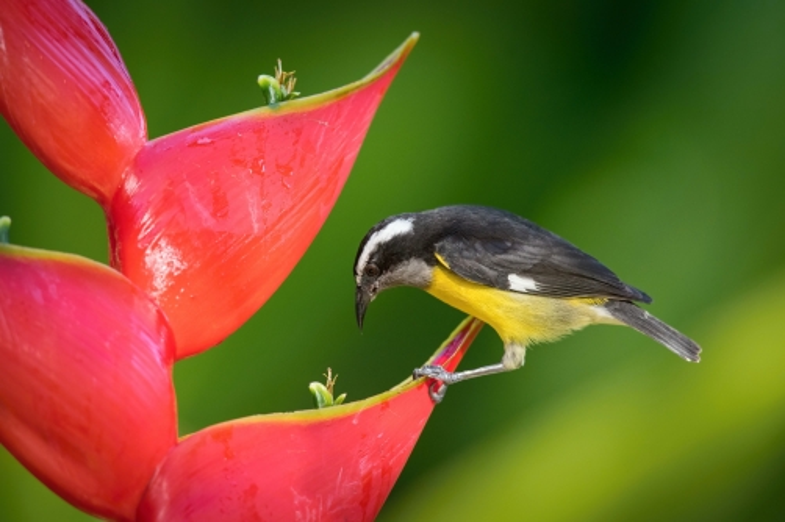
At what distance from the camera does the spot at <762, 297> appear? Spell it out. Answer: Sixty centimetres
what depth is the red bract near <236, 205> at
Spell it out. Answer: Forty-one centimetres
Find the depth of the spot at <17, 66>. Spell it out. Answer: Forty centimetres
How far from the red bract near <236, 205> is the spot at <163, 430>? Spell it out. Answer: Seven centimetres
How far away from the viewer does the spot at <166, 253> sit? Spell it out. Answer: Forty-one centimetres
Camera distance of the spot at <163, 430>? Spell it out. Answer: Forty centimetres
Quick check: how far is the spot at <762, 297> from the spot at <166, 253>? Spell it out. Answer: Twenty-nine centimetres
